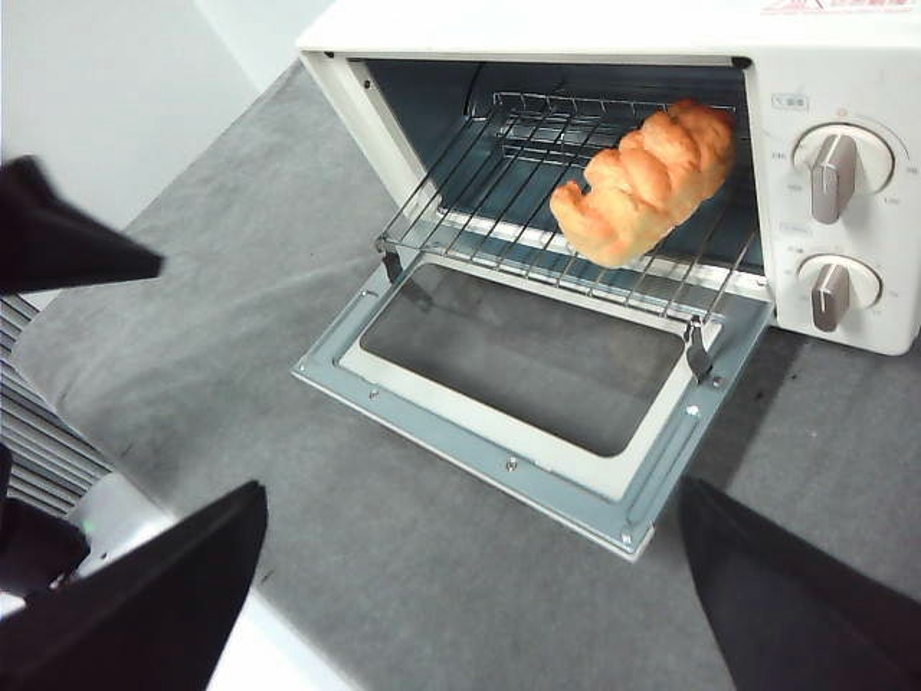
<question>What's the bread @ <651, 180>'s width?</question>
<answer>54 millimeters</answer>
